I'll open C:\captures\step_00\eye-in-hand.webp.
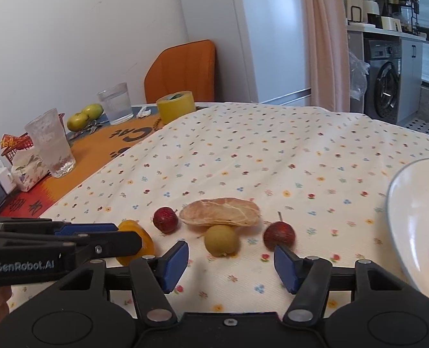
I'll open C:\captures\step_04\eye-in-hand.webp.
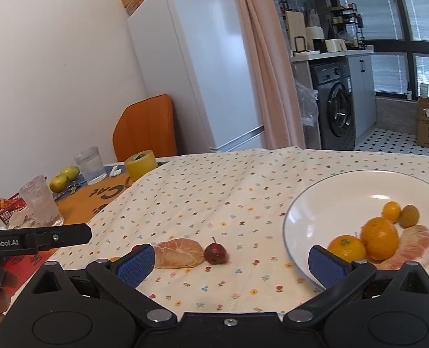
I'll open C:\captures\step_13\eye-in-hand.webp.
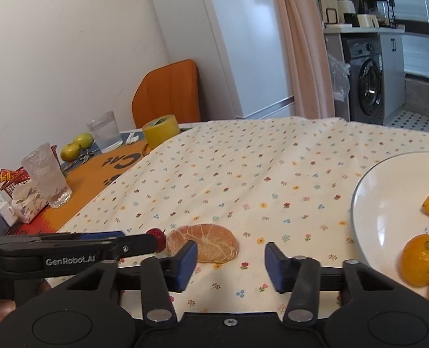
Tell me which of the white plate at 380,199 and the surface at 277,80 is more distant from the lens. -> surface at 277,80
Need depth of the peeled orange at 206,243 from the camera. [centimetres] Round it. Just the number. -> 21
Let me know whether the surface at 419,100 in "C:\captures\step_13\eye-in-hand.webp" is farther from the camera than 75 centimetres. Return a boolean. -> True
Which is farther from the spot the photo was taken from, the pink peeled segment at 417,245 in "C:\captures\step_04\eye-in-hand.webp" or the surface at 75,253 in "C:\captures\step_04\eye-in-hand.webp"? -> surface at 75,253 in "C:\captures\step_04\eye-in-hand.webp"
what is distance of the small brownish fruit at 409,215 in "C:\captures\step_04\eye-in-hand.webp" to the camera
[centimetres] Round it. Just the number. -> 20
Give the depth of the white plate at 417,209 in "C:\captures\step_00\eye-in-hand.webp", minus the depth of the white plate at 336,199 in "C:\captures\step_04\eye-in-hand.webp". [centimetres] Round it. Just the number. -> -12
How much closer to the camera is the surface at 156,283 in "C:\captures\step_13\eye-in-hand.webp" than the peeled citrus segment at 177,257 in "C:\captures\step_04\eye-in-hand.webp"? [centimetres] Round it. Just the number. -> 20
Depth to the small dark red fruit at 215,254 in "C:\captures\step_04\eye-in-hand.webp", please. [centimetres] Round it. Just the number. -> 26
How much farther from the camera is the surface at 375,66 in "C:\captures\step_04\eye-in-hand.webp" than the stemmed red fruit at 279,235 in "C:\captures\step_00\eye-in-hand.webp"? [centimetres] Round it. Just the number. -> 183
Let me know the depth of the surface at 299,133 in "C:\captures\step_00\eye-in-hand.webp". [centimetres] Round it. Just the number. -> 34
